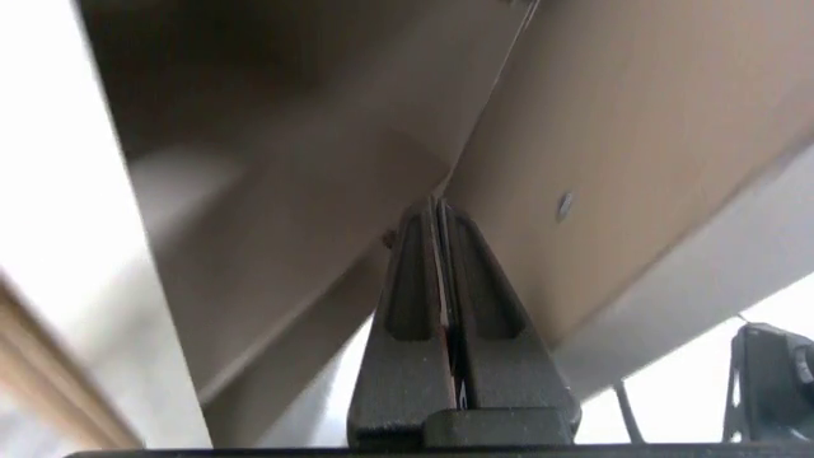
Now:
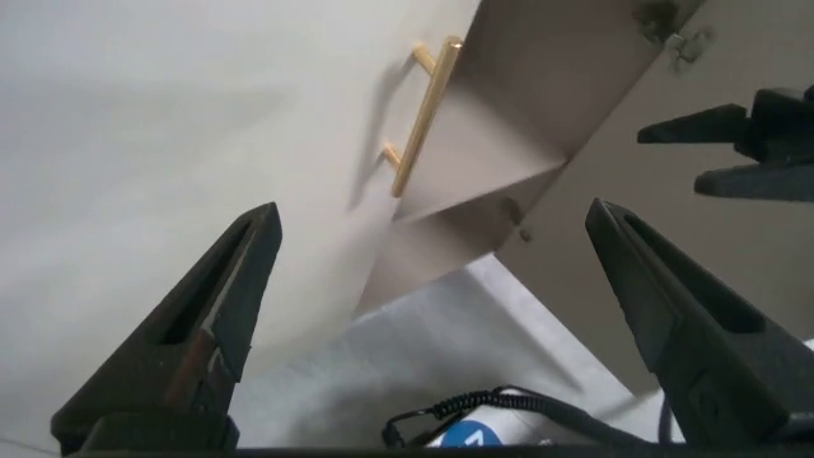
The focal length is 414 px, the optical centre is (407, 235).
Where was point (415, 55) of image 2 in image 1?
out of view
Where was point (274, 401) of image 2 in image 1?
out of view
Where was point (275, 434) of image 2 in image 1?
out of view
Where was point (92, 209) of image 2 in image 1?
out of view
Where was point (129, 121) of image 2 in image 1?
out of view
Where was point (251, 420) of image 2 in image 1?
out of view
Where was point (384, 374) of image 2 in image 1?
out of view
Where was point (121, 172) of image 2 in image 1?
out of view
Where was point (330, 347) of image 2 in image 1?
out of view
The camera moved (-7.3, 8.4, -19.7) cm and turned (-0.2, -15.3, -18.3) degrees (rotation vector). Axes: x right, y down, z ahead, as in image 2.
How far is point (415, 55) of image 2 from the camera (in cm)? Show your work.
In image 1: out of view, so can't triangulate
Depth ≈ 26.2 cm
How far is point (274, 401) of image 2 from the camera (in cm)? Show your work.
In image 1: out of view, so can't triangulate
Depth ≈ 74.9 cm
